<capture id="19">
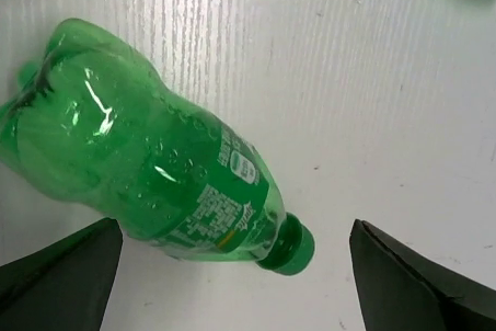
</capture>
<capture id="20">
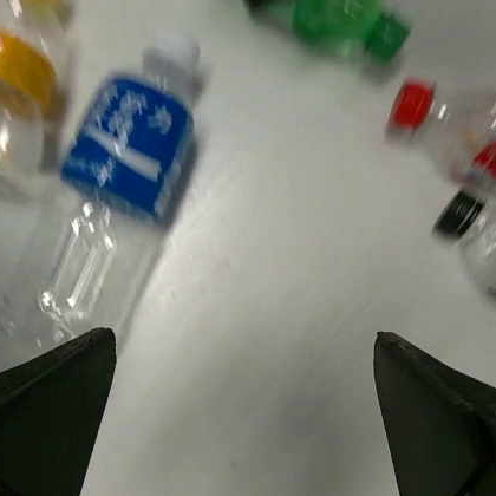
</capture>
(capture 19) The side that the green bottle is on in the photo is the left.
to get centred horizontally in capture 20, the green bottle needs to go left.
